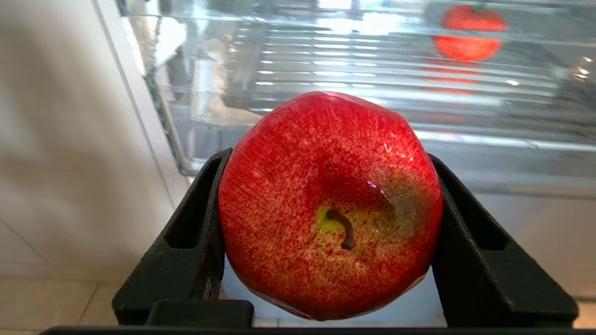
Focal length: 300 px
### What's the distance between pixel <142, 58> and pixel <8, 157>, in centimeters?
38.8

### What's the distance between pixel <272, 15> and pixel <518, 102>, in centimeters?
36.6

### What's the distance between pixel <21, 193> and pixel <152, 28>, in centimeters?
53.6

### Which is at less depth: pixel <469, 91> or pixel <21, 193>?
pixel <469, 91>

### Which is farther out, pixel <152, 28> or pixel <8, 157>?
pixel <8, 157>

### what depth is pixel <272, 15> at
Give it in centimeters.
37.9

